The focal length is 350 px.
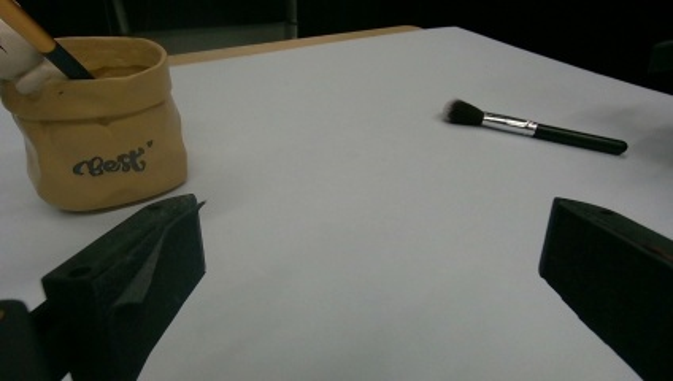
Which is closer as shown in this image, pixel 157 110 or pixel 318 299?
pixel 318 299

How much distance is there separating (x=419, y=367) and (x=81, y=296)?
13.2 centimetres

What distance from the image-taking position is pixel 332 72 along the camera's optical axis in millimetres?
400

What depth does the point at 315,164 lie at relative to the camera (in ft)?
0.83

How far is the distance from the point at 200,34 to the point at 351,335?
1.73 m

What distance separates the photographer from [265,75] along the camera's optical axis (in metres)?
0.38

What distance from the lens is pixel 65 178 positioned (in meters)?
0.18

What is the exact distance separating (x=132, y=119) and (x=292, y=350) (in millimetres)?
140

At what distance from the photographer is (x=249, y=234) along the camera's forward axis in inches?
7.69

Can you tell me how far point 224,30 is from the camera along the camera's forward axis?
1.61m

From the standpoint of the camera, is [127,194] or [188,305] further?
[127,194]

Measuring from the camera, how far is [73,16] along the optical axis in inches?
52.33

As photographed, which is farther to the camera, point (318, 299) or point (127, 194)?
point (127, 194)

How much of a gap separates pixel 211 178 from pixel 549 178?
24.9 centimetres

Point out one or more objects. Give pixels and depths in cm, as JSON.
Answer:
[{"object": "cup", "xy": [99, 135], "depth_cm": 17.2}]

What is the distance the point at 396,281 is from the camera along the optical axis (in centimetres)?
17.7

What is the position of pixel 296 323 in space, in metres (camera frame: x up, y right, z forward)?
(-0.060, -0.019, 0.156)

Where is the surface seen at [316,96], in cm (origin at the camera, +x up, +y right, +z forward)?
(9.5, -2.1, 34.5)
